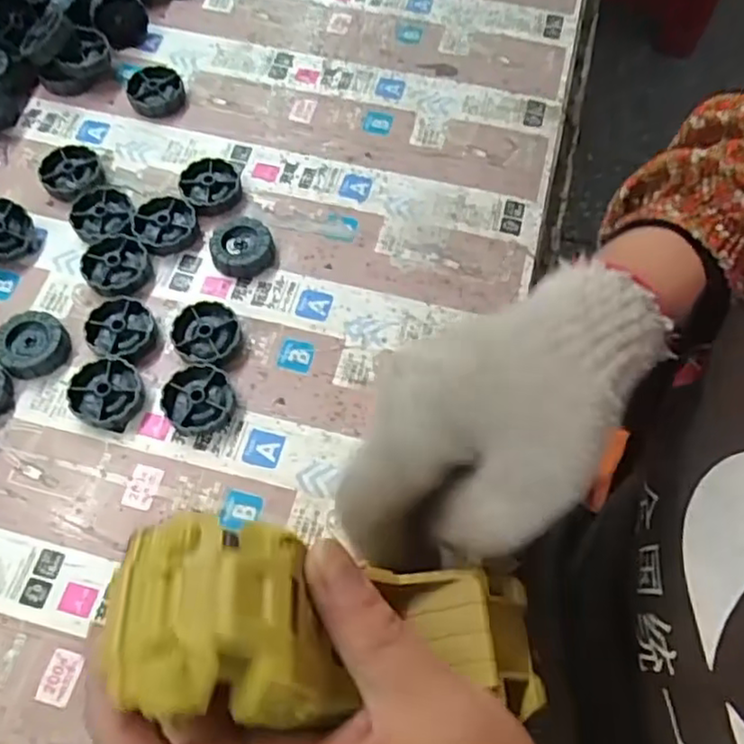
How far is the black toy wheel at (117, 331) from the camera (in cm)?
38.8
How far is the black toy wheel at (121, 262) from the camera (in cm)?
40.6
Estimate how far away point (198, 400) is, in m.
0.37
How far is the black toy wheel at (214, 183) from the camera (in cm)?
43.1
